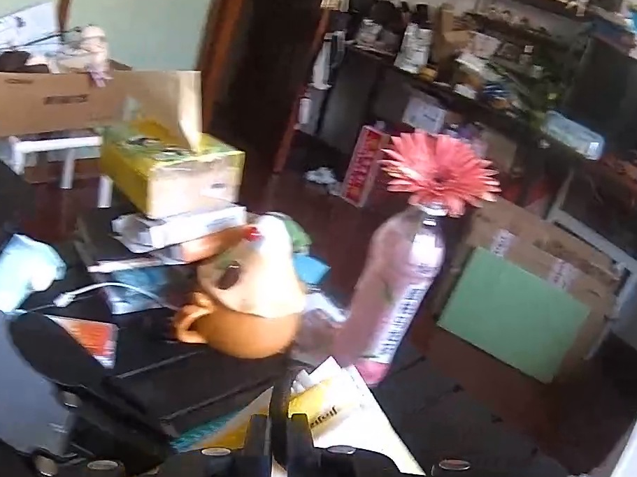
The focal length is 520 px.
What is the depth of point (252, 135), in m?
2.585
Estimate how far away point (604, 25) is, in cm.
134.5
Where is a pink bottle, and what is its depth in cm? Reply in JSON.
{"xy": [408, 245], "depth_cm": 44.3}
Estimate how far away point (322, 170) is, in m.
2.498
